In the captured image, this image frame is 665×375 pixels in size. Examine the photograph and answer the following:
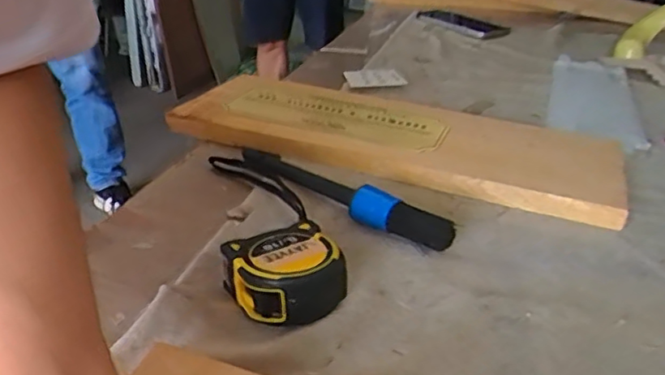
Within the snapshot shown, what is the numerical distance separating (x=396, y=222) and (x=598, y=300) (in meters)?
0.146

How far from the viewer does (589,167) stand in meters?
0.506

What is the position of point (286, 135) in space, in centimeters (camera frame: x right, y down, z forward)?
(-4.3, -4.9, 55.8)

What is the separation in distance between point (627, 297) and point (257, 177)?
294 millimetres

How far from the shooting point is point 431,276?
1.329ft

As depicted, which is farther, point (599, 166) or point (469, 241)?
point (599, 166)

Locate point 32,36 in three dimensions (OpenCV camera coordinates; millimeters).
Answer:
(-145, -73, 289)

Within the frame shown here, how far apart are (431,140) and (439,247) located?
0.516 ft

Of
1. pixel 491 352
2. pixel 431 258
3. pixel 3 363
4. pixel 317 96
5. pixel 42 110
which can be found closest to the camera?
pixel 3 363

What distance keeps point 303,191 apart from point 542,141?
24.2 centimetres

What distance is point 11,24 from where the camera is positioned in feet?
0.907

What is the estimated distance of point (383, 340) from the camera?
344 mm

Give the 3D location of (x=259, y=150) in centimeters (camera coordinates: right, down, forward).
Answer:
(-6.6, -3.4, 54.3)

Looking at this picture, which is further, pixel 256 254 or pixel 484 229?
pixel 484 229

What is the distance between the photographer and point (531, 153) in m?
0.547

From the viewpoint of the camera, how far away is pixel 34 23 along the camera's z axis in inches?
11.29

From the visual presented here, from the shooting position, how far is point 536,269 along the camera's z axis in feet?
1.391

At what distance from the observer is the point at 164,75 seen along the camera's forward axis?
2.695 metres

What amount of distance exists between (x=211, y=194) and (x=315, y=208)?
0.089 meters

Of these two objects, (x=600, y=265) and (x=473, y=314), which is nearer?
(x=473, y=314)

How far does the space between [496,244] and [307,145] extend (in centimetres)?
19.7

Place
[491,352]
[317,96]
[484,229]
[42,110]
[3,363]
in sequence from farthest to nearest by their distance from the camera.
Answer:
[317,96] > [484,229] > [491,352] > [42,110] > [3,363]

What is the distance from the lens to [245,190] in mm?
508
